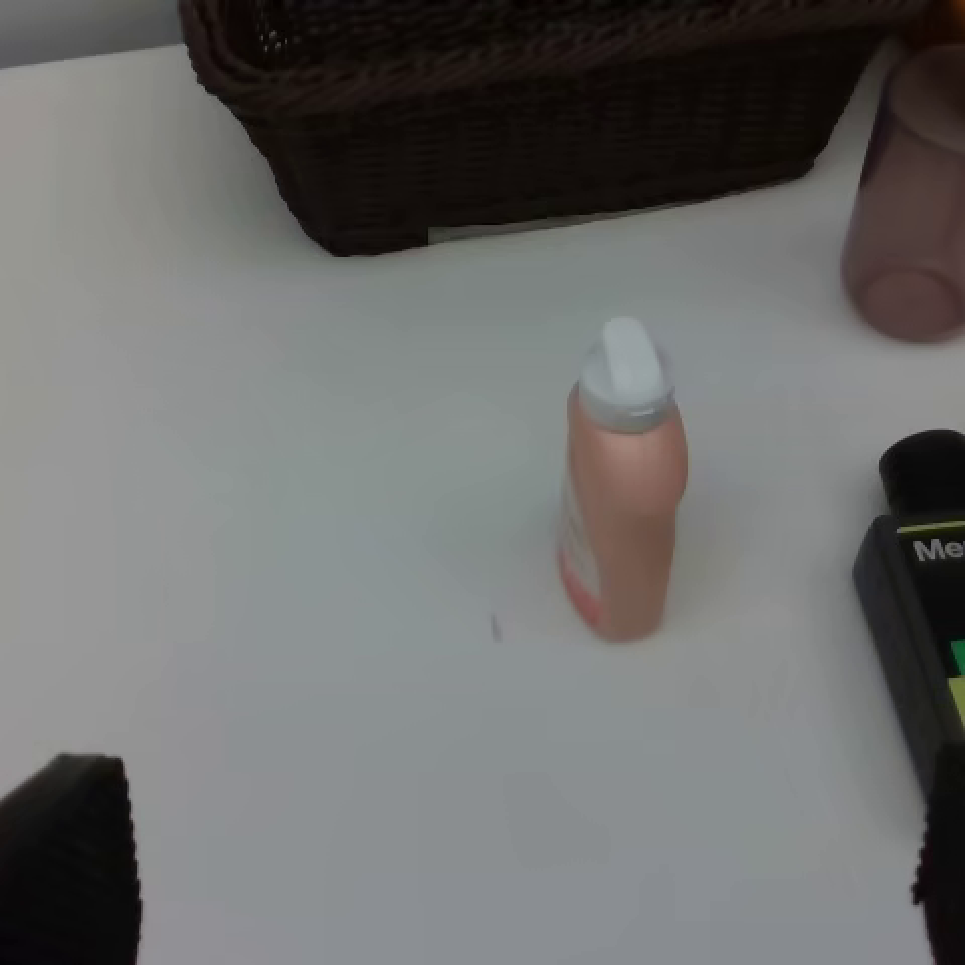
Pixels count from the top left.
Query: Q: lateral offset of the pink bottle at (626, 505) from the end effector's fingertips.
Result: It comes to 1.5 in to the right.
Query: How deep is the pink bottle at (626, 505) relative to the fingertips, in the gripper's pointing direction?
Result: Roughly 8.8 in ahead of the tips.
